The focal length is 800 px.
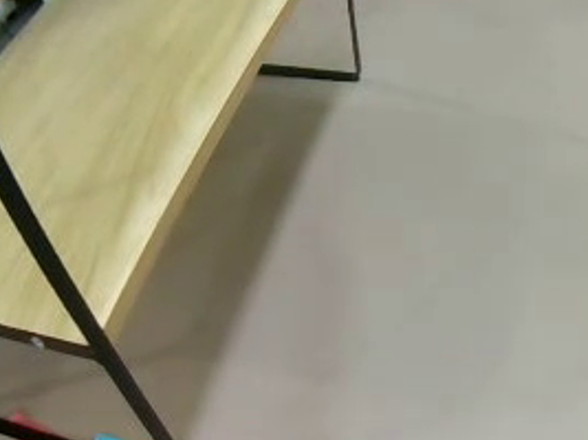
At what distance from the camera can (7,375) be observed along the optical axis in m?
0.570

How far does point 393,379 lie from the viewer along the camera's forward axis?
1.692 feet

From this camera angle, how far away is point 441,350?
1.714 feet

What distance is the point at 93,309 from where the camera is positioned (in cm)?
38.7

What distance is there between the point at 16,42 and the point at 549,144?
430 millimetres

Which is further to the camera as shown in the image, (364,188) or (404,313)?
(364,188)

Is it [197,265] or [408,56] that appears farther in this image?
[408,56]

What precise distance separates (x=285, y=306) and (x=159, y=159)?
0.168m

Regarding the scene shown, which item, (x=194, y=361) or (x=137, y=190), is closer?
(x=137, y=190)

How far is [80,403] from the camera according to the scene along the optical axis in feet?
1.782

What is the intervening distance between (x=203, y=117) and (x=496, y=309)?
23.8 cm

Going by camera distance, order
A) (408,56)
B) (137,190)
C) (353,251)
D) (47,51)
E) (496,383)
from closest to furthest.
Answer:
1. (137,190)
2. (496,383)
3. (47,51)
4. (353,251)
5. (408,56)

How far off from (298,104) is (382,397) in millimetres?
307

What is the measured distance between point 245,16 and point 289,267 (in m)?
0.185

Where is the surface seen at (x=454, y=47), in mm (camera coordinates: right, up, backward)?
(150, 165, -739)

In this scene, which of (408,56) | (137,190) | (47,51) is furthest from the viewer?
(408,56)

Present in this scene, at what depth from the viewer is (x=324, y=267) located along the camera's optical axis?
23.12 inches

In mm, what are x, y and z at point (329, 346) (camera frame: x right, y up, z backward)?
(23, -86, -540)

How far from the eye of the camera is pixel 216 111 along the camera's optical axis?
1.538 ft

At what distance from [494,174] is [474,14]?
22.9 centimetres

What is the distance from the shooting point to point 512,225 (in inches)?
22.94

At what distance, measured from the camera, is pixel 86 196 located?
0.440m

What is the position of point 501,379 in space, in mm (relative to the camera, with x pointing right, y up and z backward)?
(133, -104, -501)
